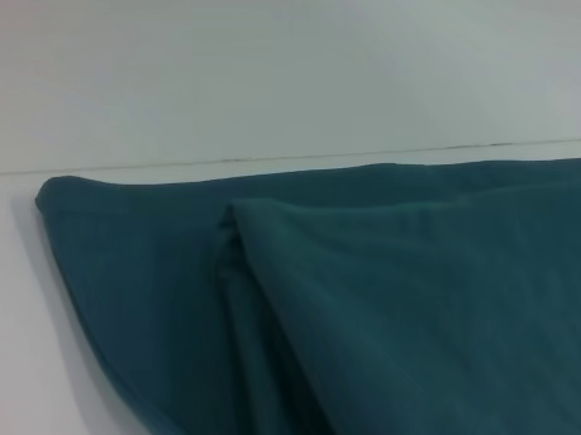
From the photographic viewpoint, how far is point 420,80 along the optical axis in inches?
20.50

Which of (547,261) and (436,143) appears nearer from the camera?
(547,261)

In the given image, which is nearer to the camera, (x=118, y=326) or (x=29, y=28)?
(x=118, y=326)

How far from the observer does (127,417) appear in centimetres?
24.9

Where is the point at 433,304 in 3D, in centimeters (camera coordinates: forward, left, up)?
(32.3, -5.9, -3.6)

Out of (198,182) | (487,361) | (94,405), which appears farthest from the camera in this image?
(198,182)

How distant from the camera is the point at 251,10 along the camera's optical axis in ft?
1.83

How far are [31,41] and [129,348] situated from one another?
0.25m

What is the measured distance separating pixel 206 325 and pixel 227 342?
0.035 ft

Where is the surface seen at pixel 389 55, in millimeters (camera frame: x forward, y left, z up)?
(546, -69, 114)

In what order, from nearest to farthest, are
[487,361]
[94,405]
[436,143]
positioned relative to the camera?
1. [94,405]
2. [487,361]
3. [436,143]

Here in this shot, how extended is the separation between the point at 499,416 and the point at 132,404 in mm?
128

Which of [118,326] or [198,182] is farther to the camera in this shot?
[198,182]

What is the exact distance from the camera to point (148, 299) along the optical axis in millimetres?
290

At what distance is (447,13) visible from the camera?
2.109 feet

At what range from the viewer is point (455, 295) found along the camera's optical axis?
1.089 feet

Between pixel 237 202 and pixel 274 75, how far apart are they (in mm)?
159

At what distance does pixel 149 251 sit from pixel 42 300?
0.05 metres

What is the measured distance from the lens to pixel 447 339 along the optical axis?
0.31 meters

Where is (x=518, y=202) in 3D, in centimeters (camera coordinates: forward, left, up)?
(41.4, -12.0, 0.8)

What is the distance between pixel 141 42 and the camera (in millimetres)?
475

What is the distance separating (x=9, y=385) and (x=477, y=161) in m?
0.29

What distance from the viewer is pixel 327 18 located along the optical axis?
0.58 m
